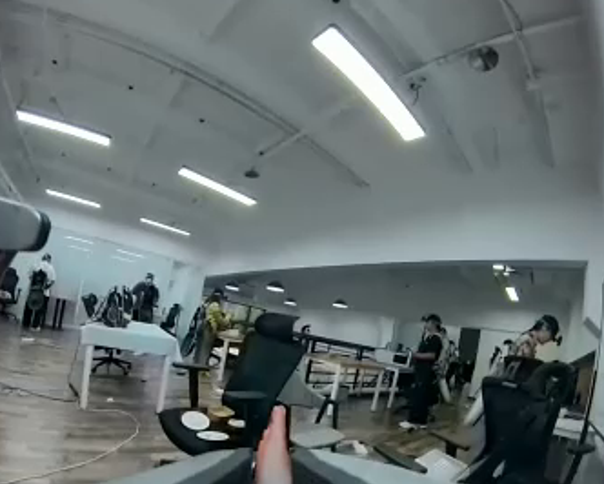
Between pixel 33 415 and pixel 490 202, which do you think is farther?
pixel 490 202

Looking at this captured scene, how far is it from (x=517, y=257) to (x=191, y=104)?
13.229 feet

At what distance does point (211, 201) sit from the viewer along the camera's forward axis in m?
5.785

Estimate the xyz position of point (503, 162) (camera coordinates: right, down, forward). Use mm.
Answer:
(2180, -961, 2794)

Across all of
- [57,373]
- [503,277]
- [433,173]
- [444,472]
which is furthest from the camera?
[503,277]

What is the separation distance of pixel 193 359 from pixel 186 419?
10.224ft

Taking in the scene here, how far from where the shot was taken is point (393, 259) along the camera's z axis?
11.335 ft

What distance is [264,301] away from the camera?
5.396m

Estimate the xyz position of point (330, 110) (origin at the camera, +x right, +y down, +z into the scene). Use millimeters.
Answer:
(321, -1456, 3063)

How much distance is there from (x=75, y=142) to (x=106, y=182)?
116.2 centimetres

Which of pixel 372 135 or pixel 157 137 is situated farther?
pixel 157 137

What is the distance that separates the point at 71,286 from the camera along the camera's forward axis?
451.9 cm

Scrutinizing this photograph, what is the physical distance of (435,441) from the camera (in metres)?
2.693

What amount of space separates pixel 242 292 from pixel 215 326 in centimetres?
133.7

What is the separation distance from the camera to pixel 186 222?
221.10 inches

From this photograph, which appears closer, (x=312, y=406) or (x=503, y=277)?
(x=312, y=406)

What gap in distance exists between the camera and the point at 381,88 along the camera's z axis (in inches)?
76.40

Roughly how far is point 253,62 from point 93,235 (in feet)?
15.480

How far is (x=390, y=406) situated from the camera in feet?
13.096

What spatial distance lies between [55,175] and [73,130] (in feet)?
11.111

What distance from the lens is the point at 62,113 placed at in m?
3.365

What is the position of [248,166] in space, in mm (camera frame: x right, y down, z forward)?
(-878, -1292, 4690)

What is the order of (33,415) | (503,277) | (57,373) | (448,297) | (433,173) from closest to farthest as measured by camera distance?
(33,415), (57,373), (433,173), (503,277), (448,297)
